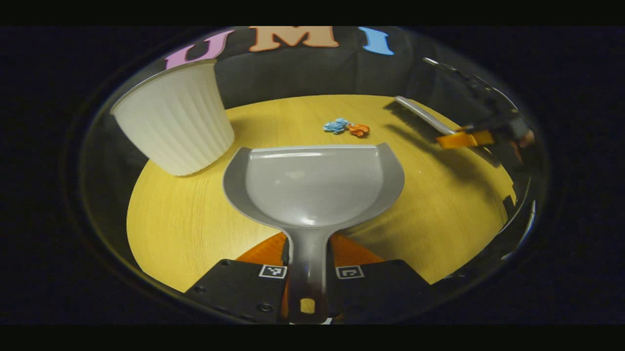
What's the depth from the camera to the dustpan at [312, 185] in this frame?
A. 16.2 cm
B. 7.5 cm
A

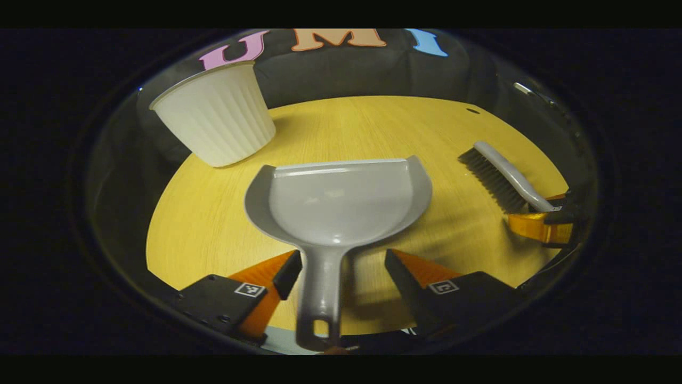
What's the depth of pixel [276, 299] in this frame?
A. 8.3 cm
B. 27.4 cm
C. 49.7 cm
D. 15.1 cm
A

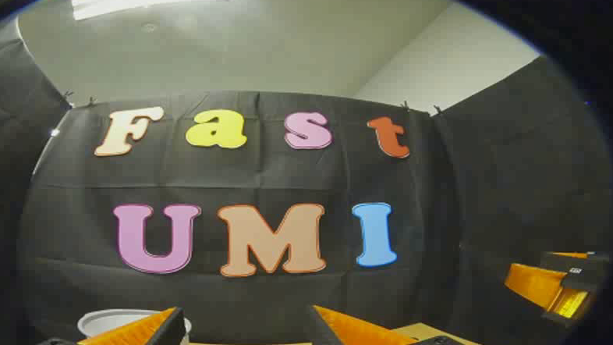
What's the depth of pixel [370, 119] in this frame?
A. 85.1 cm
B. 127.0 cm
A

